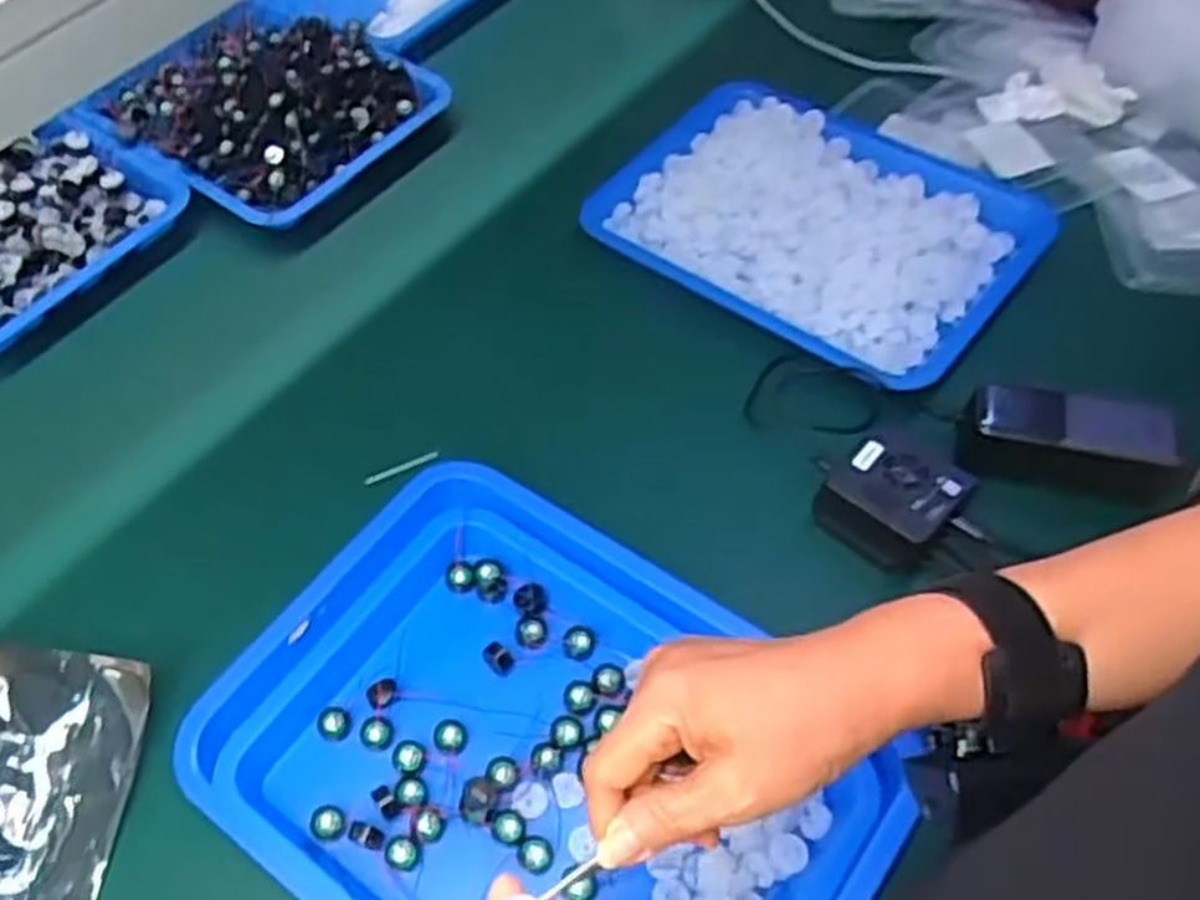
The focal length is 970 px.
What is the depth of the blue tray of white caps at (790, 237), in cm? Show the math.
Endpoints: (639, 153), (999, 310)
Real span ≈ 32.8 cm
Apparent span = sqrt((999 - 639)^2 + (310 - 153)^2) = 393 px
Distance = focal length * real span / apparent span = 970 * 32.8 / 393 = 81.0 cm
